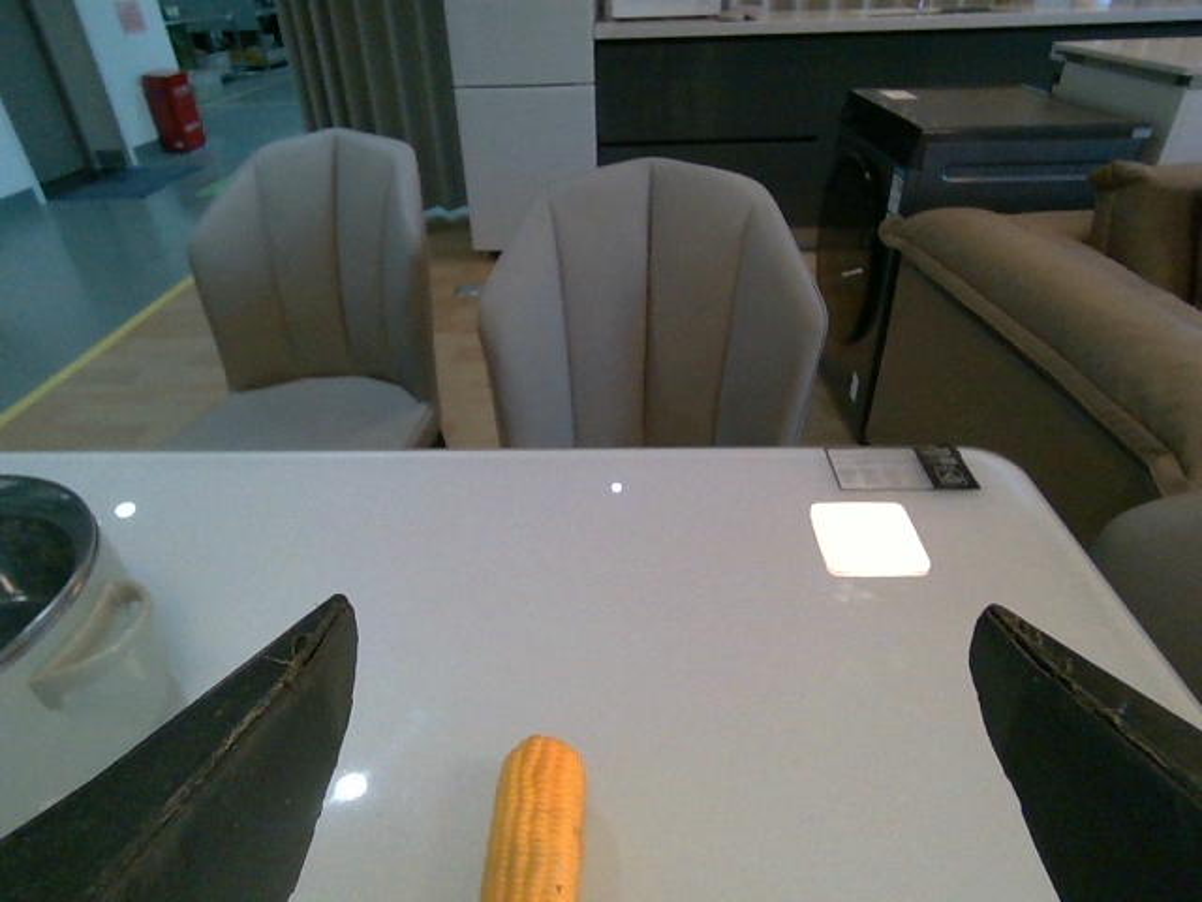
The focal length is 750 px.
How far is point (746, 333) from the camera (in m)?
1.058
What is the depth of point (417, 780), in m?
0.451
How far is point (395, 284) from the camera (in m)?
1.297
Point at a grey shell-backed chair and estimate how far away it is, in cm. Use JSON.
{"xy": [648, 312], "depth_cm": 108.7}
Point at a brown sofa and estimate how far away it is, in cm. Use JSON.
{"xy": [1015, 284], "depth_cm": 124.5}
